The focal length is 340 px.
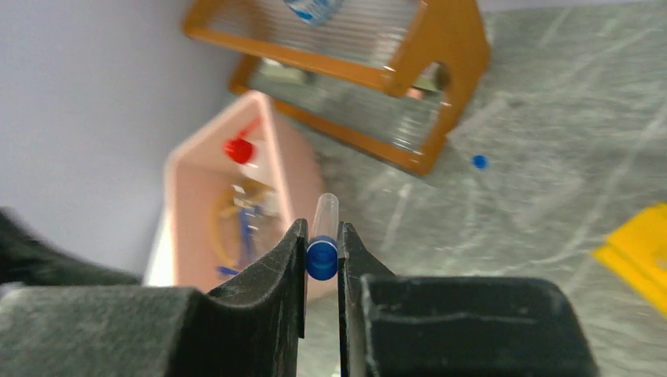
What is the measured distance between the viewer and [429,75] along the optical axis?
0.439 meters

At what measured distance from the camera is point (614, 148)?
1.164ft

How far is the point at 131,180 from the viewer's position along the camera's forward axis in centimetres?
68.6

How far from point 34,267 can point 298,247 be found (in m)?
0.210

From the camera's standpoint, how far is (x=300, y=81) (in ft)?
2.014

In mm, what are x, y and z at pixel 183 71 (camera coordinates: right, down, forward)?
(-329, -243, 716)

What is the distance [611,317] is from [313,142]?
0.451m

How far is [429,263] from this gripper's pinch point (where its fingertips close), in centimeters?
30.6

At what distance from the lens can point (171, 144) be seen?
0.731 m

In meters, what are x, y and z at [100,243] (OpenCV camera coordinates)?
(-0.474, 0.111, 0.669)

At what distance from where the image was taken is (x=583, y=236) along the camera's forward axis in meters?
0.347

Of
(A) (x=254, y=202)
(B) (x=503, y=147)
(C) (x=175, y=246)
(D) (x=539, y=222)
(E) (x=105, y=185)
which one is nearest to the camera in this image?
(D) (x=539, y=222)

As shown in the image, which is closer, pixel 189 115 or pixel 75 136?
pixel 75 136

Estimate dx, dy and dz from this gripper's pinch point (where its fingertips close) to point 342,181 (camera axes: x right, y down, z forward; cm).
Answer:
(1.0, -2.8, 38.1)

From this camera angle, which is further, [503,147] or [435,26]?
[503,147]

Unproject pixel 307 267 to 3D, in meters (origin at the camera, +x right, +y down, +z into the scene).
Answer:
(-0.012, 0.029, 0.122)

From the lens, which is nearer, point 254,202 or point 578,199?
point 578,199

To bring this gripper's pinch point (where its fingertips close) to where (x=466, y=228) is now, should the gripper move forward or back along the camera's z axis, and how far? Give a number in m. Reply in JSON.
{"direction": "forward", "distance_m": 0.261}

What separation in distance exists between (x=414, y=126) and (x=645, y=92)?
253 millimetres

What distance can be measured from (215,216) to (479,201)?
0.398 metres

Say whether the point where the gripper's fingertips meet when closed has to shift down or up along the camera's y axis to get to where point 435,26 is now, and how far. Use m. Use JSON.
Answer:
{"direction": "up", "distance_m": 0.179}

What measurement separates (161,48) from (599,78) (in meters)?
0.727

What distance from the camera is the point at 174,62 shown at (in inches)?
27.41

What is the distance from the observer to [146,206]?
723mm

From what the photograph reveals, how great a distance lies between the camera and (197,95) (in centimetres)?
75.1

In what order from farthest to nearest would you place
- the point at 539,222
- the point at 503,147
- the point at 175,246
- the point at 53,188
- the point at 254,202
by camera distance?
the point at 53,188
the point at 254,202
the point at 175,246
the point at 503,147
the point at 539,222

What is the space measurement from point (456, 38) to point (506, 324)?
405mm
